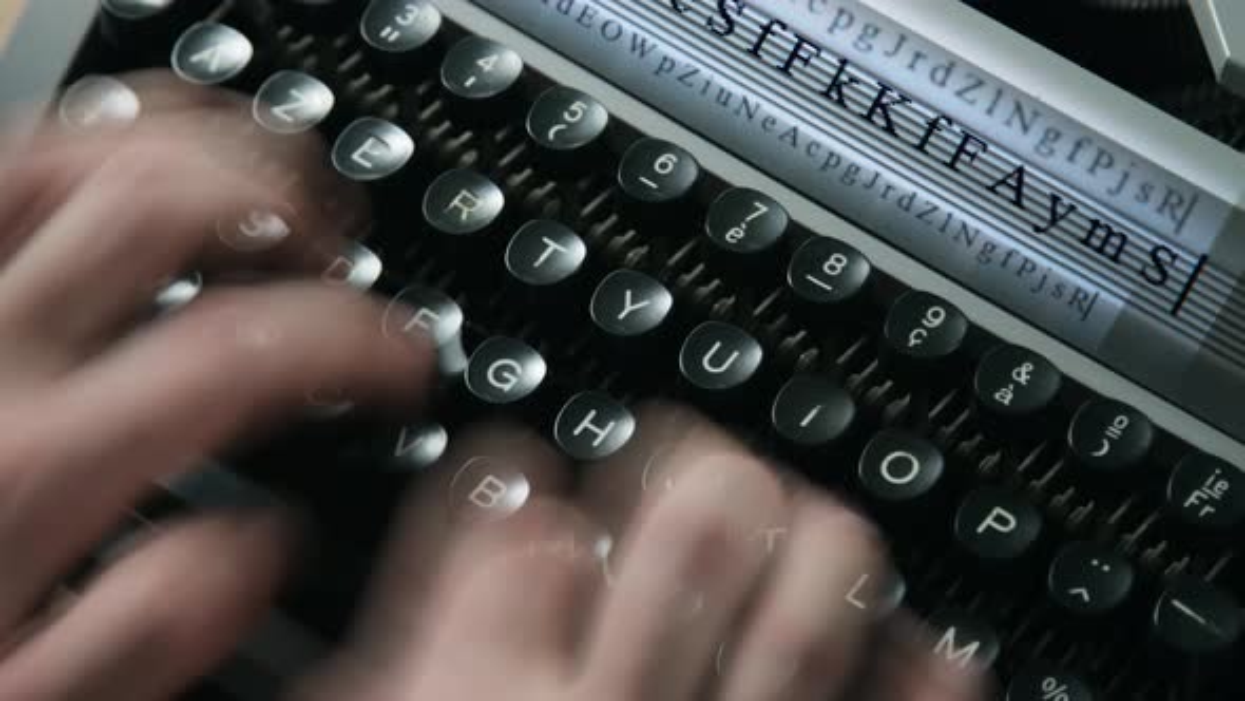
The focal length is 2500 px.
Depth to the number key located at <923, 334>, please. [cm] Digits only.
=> 44.0
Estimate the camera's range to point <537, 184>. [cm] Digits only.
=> 47.2
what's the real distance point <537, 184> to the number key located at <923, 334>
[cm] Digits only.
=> 8.1
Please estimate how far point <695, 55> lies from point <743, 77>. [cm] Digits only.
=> 1.0
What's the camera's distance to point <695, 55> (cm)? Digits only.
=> 46.0
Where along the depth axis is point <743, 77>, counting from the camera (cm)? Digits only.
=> 45.7
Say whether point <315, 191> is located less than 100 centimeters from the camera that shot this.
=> Yes.
